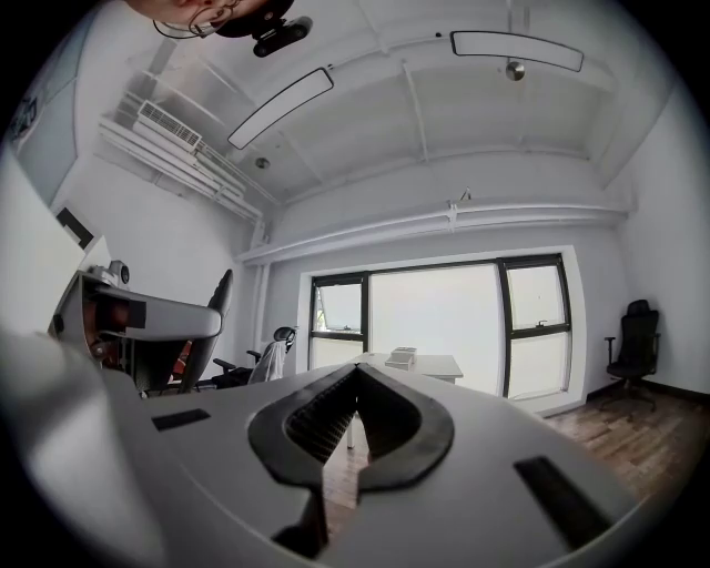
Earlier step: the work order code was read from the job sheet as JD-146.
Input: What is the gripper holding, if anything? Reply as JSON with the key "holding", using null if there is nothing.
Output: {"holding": null}
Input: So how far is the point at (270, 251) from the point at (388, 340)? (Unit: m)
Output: 1.93m
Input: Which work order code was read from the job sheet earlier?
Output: The work order code read earlier was JD-146.
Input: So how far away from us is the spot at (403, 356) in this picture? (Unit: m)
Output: 1.27m
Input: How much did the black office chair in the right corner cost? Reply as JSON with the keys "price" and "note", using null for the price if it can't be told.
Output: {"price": null, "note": "The photo does not show what the chair cost."}
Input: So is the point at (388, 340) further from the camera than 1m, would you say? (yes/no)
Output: yes
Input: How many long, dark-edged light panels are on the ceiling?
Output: Two panels
